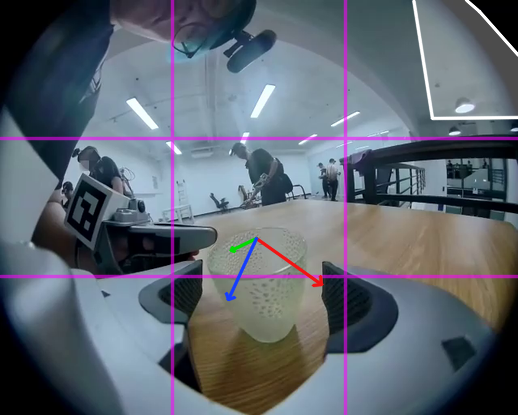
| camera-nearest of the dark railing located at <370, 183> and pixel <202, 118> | The dark railing located at <370, 183> |
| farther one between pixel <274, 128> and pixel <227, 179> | Pixel <227, 179> |
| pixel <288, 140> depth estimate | 5.47 meters |
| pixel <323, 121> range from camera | 4.33 meters |
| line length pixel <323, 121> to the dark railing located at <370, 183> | 5.58 meters |
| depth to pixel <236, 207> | 5.93 meters |
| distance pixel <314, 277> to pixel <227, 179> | 5.88 meters |
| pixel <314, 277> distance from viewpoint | 0.17 meters |
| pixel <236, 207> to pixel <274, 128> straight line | 4.02 meters |
